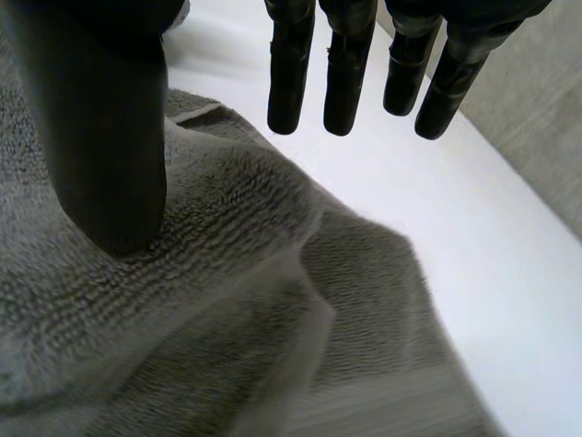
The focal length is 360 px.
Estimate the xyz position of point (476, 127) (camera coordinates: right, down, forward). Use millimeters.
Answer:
(311, -152, 605)

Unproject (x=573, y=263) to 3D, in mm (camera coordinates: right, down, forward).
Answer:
(345, 55, 443)

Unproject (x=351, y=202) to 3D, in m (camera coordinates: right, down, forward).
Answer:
(0.052, -0.014, 0.316)

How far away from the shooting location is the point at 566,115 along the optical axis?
1.663 feet

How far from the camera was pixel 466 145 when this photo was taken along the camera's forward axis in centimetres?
53.0

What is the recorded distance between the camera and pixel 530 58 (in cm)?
53.7

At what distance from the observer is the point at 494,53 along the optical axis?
1.892 ft

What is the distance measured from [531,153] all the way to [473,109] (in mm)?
121

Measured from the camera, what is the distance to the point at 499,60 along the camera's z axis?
572 millimetres

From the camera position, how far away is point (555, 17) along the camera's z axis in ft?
1.673

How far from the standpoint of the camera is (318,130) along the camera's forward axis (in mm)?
364

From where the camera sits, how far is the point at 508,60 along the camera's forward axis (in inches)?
22.08

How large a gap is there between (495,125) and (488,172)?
5.16 inches

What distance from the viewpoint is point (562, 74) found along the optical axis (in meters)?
0.508

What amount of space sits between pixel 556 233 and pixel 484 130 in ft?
0.671
